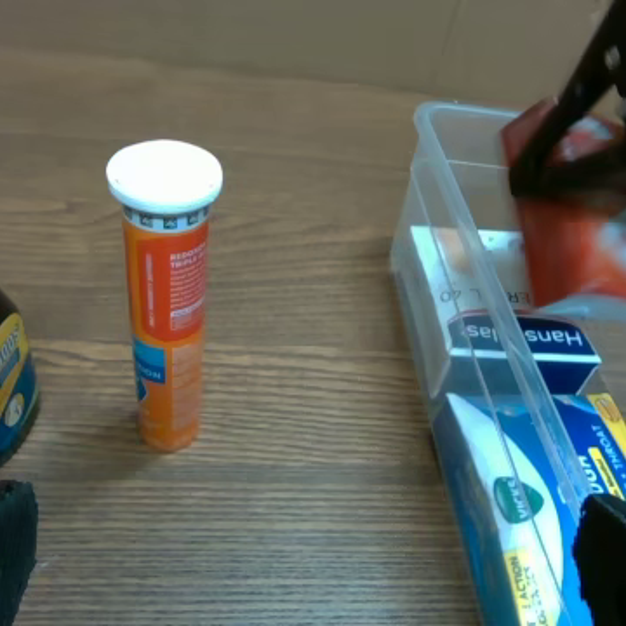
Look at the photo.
Query: Should the robot move its gripper left or right to get away from the small cylinder?
(A) right
(B) left
Result: A
Query: For the gripper to back away from the small cylinder, is the correct image-space direction up or down?
(A) up
(B) down
Result: B
Query: Does pushing the gripper 9 in ahead make its fingertips overshoot the small cylinder?
(A) No
(B) Yes
Result: B
